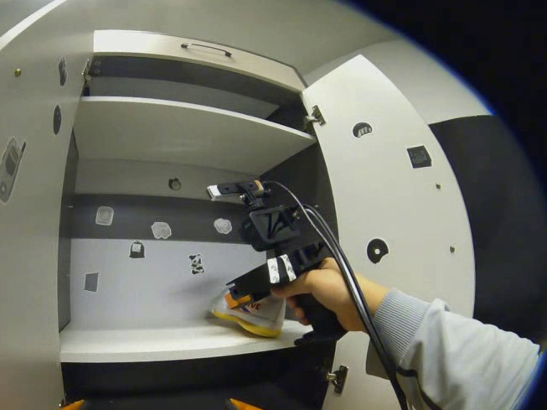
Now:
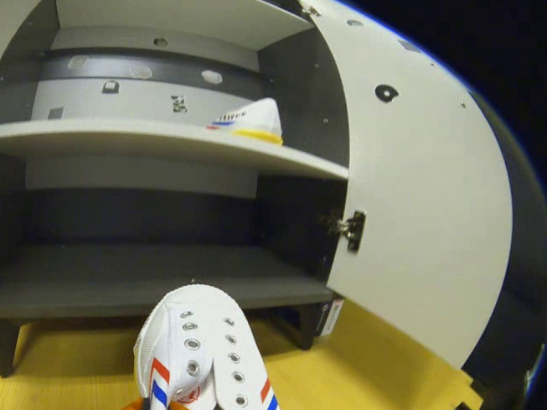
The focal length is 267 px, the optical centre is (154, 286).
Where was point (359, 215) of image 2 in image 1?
[343, 368]
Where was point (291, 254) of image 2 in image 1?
[294, 390]
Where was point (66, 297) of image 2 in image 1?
out of view
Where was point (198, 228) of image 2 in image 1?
[216, 376]
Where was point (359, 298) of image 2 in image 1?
out of view
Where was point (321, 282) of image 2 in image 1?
out of view
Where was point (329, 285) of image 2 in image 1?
out of view
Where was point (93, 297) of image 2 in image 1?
out of view
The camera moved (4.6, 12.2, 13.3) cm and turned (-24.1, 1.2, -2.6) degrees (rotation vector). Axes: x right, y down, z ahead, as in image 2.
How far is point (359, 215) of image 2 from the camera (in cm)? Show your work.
Match in image 1: (343, 368)
Lens distortion: too large to triangulate
Depth ≈ 26.6 cm
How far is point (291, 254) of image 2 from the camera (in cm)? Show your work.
Match in image 1: (294, 390)
Lens distortion: too large to triangulate
Depth ≈ 43.6 cm
